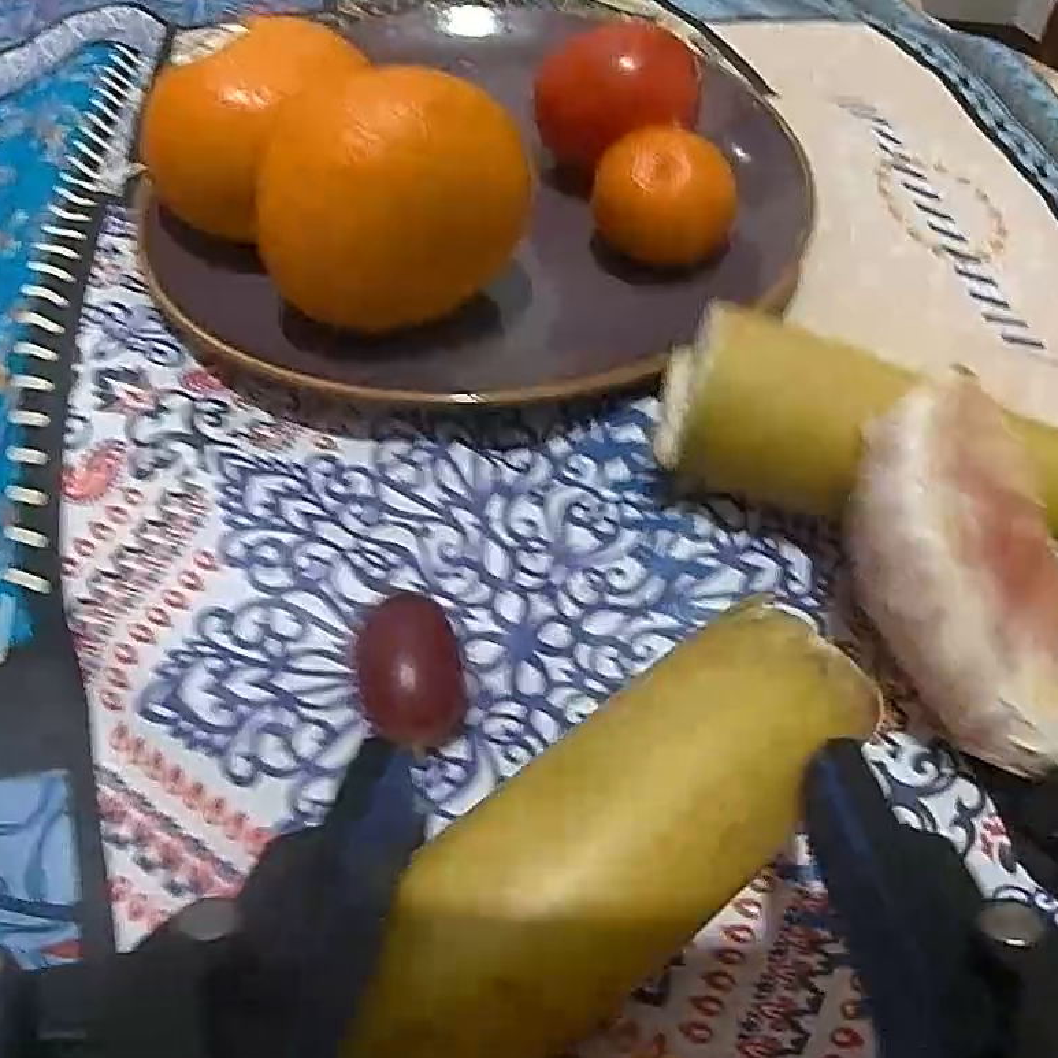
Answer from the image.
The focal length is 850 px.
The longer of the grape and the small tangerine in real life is the small tangerine.
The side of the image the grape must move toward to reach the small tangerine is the right.
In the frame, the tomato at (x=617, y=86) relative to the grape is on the right.
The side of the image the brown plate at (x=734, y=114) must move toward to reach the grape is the left.
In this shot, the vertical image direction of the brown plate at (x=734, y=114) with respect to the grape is up.
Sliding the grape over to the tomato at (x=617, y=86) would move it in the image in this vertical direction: up.
